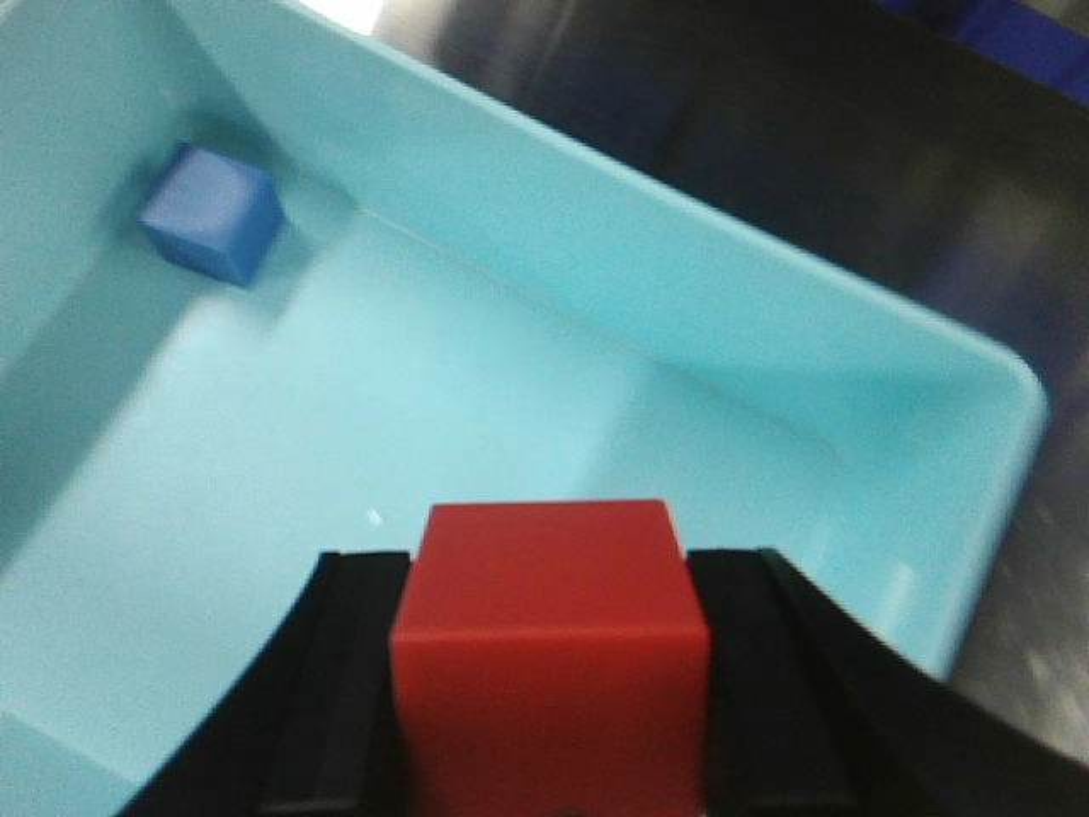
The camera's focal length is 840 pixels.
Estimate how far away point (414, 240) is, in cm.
34.3
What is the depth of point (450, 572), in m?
0.101
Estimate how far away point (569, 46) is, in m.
0.393
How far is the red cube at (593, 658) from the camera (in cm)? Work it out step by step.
True size ≈ 3.4 cm
Edges: (392, 658), (708, 658)
Size in the image = 708 - 392 = 316 px
Depth = focal length * true size / size in the image = 840 * 3.4 / 316 = 9.0 cm
